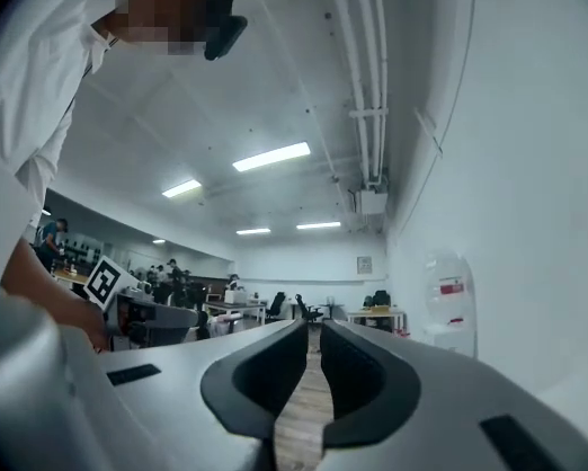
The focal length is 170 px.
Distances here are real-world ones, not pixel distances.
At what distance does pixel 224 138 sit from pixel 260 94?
1.19m

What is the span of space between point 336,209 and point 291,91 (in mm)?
3211

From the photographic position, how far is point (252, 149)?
10.432ft

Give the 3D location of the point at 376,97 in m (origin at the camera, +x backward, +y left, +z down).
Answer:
(-1.228, -0.735, -1.308)

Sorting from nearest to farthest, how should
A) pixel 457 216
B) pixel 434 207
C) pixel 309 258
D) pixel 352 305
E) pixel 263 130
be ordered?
pixel 457 216 → pixel 434 207 → pixel 263 130 → pixel 352 305 → pixel 309 258

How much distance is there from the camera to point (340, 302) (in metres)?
4.82

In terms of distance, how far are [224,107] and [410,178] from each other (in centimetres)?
304.3

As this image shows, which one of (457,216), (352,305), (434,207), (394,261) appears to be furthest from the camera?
(352,305)

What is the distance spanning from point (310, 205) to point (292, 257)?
1.96 meters

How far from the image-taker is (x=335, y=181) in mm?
2660

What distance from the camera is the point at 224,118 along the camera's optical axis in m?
2.58

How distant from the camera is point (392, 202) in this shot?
3.28m

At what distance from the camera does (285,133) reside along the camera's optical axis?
276.9 cm

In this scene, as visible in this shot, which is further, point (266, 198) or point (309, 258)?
point (309, 258)

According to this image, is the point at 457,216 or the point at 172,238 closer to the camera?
the point at 457,216

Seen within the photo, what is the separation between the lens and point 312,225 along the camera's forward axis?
4529mm

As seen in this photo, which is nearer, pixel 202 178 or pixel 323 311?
pixel 202 178

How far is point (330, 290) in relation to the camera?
504.2 cm

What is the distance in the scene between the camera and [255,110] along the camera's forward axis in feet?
7.96

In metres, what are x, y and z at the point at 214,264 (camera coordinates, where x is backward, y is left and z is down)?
(-6.401, 3.093, 1.099)

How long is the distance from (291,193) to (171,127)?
116.89 inches

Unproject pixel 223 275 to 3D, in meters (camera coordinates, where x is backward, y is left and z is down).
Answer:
(-6.183, 2.648, 1.478)

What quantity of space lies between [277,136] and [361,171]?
5.528 feet
